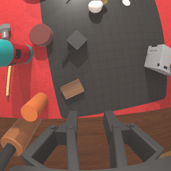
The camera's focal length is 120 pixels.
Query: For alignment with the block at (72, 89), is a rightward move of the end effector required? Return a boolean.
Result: False
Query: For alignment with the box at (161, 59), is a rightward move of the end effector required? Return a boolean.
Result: True
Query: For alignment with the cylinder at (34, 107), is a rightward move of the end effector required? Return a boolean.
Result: False
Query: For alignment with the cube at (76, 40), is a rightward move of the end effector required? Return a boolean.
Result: False
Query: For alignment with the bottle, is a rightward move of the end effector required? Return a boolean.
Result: False
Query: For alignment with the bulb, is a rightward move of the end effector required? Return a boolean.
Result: True
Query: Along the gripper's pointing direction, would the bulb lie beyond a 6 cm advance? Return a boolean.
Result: True
